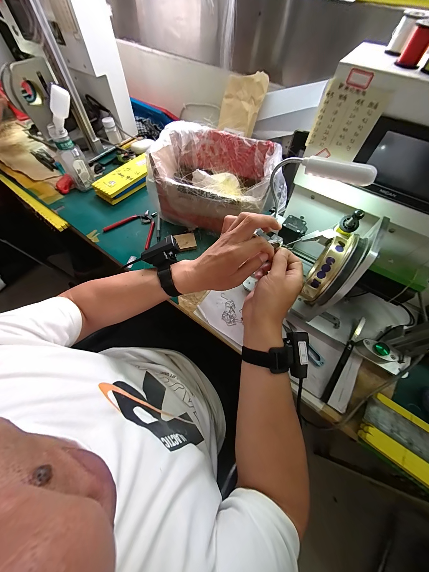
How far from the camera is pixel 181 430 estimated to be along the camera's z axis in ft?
1.107

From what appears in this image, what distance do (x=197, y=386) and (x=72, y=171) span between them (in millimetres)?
681

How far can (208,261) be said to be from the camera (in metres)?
0.350

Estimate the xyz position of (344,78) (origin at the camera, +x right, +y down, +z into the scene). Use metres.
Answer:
(0.155, -0.249, 0.244)

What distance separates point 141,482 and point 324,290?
30.6 centimetres

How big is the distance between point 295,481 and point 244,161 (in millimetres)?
617

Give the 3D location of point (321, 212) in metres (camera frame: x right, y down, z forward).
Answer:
(0.217, -0.150, 0.413)

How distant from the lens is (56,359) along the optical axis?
0.266m

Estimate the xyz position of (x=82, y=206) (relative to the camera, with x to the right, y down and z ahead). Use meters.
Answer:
(-0.376, -0.228, 0.581)

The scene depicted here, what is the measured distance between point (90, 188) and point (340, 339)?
769mm

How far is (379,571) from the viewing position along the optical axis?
0.674 metres

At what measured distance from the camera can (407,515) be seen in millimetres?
679

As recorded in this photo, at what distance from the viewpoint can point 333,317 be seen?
0.421 meters

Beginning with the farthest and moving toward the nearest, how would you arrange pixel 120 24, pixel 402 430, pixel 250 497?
pixel 120 24
pixel 402 430
pixel 250 497

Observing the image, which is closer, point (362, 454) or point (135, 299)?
point (135, 299)

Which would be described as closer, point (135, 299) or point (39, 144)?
point (135, 299)

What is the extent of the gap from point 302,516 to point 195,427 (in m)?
0.181

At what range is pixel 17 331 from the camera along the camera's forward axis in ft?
0.858

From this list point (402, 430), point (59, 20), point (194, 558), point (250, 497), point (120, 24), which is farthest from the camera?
point (120, 24)

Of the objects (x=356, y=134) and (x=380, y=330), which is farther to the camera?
(x=380, y=330)

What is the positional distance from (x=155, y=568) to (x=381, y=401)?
0.365 metres

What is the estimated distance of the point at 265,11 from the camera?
55.0 cm

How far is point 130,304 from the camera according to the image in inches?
15.00
